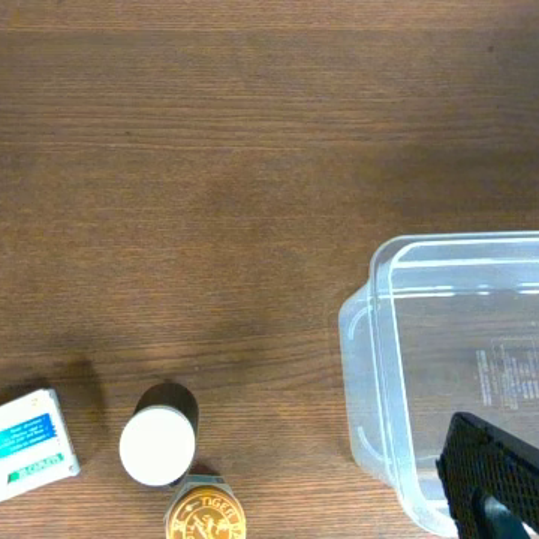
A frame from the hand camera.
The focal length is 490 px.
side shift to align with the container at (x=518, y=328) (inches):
right 8.2
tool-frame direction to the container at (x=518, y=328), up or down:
down
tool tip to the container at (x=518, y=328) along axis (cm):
20.5
